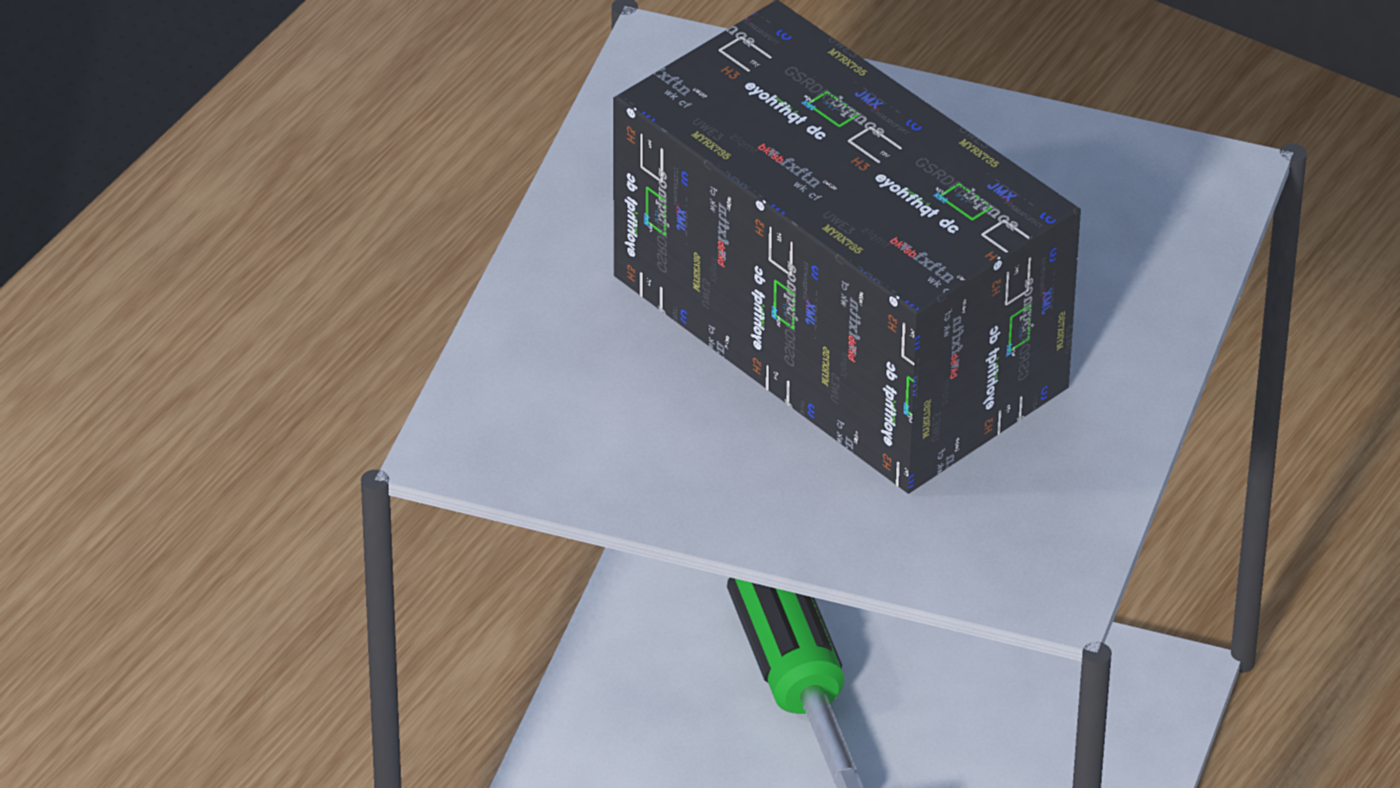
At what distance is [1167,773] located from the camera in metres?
1.99

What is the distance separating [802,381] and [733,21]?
0.51 m

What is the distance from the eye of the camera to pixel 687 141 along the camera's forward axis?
1.76m

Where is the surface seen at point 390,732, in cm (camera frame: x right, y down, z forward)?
(-9.4, 10.2, 183.4)

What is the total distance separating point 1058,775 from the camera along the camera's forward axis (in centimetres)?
198.6

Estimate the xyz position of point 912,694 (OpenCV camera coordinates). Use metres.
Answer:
(0.071, 0.100, 2.011)

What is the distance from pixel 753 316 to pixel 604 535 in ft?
0.27

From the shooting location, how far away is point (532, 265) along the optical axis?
1832mm

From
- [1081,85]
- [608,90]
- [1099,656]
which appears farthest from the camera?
[1081,85]

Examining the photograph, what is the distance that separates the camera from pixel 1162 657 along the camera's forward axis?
79.71 inches

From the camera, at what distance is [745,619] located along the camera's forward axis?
201.2 centimetres

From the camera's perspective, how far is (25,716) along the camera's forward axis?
2.01 meters

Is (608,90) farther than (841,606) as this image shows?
No

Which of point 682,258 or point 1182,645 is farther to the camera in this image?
point 1182,645

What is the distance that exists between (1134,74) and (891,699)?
1.113ft

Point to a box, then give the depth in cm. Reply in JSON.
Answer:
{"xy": [844, 244], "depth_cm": 173.2}

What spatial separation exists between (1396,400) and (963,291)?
0.43 meters

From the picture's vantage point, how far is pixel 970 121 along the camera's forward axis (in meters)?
1.88
